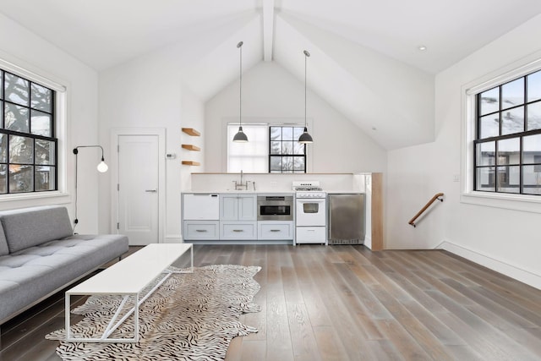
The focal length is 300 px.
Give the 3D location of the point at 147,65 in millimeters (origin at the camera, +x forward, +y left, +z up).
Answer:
(4859, 2006, 1875)

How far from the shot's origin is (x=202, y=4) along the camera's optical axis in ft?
13.3

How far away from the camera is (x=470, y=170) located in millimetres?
4203

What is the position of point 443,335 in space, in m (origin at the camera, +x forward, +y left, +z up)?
(2.18, -1.26, -1.13)

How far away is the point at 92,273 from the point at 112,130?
233cm

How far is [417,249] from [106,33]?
5.52 metres

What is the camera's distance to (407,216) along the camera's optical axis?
5684 millimetres

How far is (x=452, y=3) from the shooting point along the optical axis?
3281mm

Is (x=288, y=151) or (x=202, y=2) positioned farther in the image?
(x=288, y=151)

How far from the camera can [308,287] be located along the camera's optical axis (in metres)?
3.18

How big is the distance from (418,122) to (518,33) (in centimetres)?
171

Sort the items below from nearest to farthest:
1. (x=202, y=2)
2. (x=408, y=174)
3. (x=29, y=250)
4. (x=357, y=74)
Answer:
1. (x=29, y=250)
2. (x=202, y=2)
3. (x=357, y=74)
4. (x=408, y=174)

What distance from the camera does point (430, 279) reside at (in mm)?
3385

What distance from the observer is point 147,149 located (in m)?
4.89

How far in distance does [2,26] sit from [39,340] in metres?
3.13

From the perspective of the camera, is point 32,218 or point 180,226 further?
point 180,226

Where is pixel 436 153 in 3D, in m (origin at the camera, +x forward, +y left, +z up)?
(4.82, -2.69, 0.44)

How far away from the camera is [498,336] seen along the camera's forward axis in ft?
7.07

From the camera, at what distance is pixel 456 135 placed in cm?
438

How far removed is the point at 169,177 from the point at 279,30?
3.07m

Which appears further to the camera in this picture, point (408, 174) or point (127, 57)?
point (408, 174)

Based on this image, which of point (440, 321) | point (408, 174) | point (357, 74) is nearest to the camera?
point (440, 321)

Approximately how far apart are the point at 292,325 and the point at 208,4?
4.07 m
